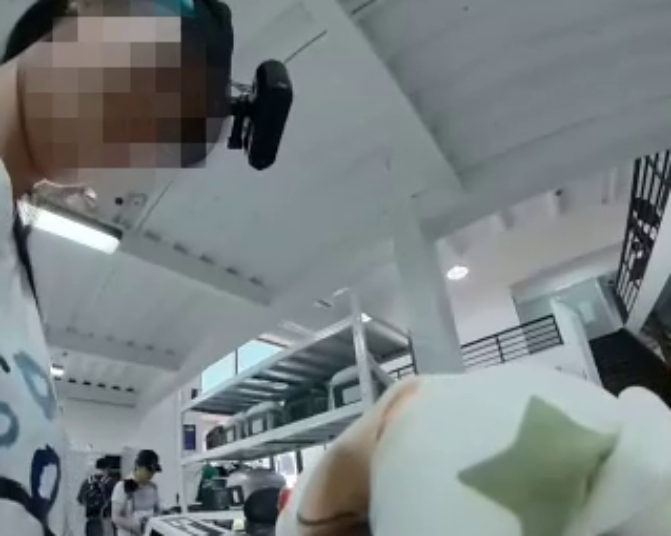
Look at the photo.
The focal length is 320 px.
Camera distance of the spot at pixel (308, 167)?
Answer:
2.14 metres.
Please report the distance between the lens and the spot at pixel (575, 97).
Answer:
1.58 metres.
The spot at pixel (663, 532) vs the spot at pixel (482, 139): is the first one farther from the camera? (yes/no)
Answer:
No.
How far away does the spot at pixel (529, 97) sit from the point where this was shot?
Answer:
1.65 metres.
